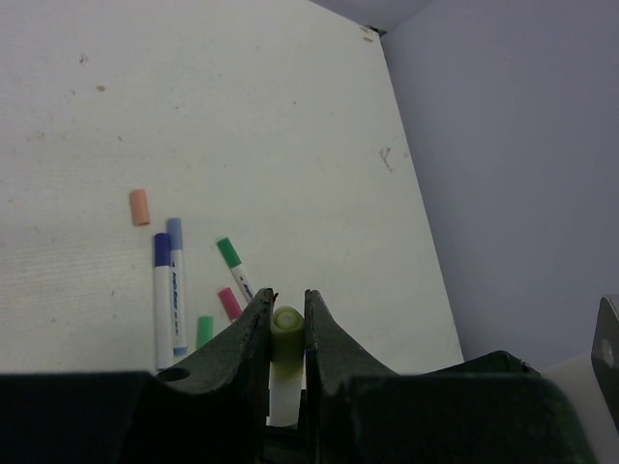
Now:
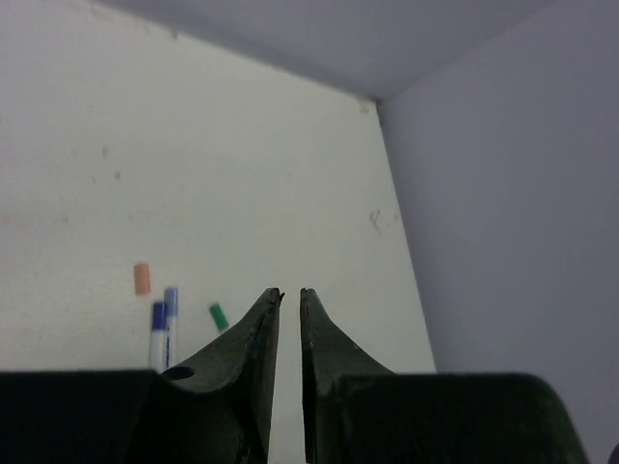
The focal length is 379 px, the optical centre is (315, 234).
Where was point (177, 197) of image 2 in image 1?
[172, 119]
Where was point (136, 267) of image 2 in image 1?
[132, 194]
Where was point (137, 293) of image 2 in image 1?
[135, 223]
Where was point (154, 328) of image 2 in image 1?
[157, 264]
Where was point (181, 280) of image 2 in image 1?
[184, 211]
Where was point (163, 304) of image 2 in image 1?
[166, 237]
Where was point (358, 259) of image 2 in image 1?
[370, 197]
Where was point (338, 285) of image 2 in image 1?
[351, 224]
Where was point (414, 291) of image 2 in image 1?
[427, 233]
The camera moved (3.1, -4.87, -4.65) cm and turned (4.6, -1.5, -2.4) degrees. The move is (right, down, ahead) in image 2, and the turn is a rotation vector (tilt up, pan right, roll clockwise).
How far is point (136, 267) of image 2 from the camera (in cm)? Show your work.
Match in image 1: (132, 194)
Lens distortion: small
Without the rotation = (132, 194) rotated by (-4.6, 1.5, 2.4) degrees = (146, 218)
Shift in y = 218 - 267 = -49 px
Pixels from centre = 218 - 234 = -16 px
Depth = (focal length * move down - pixels from centre * move ahead) / shift = (379 * (-4.87) - (-16) * (-4.65)) / (-49) = (-1845.73 - 74.4) / (-49) = -1920.13 / (-49) = 39.2 cm
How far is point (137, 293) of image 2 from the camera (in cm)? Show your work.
Match in image 1: (135, 223)
Lens distortion: small
Without the rotation = (135, 223) rotated by (-4.6, 1.5, 2.4) degrees = (147, 246)
Shift in y = 246 - 293 = -47 px
Pixels from centre = 246 - 234 = 12 px
Depth = (focal length * move down - pixels from centre * move ahead) / shift = (379 * (-4.87) - 12 * (-4.65)) / (-47) = (-1845.73 - (-55.8)) / (-47) = -1789.93 / (-47) = 38.1 cm
